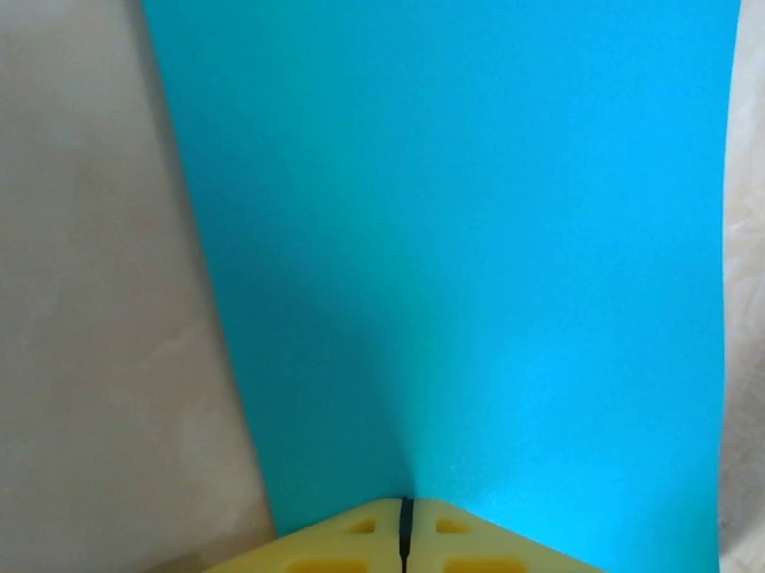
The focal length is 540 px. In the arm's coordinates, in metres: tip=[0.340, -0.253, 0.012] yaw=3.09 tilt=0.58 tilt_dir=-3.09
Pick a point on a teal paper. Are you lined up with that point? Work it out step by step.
Teal paper: pixel (458, 197)
Spot straight below the gripper: (404, 524)
Offset right in the picture ≈ 0.008 m
Offset up in the picture ≈ 0.056 m
Picture right, in the arm's axes = (cos(yaw), sin(yaw)) = (cos(3.09), sin(3.09)) = (-0.999, 0.052)
Picture up, in the arm's axes = (-sin(yaw), cos(yaw)) = (-0.052, -0.999)
Move = offset right × picture right + offset up × picture up = 0.008 × (-0.999, 0.052) + 0.056 × (-0.052, -0.999) = (-0.011, -0.056) m
Goal = tip + move = (0.340, -0.253) + (-0.011, -0.056) = (0.329, -0.309) m
Distance to move = √((-0.011)² + (-0.056)²) = 0.057 m
Lined up (within 0.02 m)? 0.057 ≥ 0.02, so no
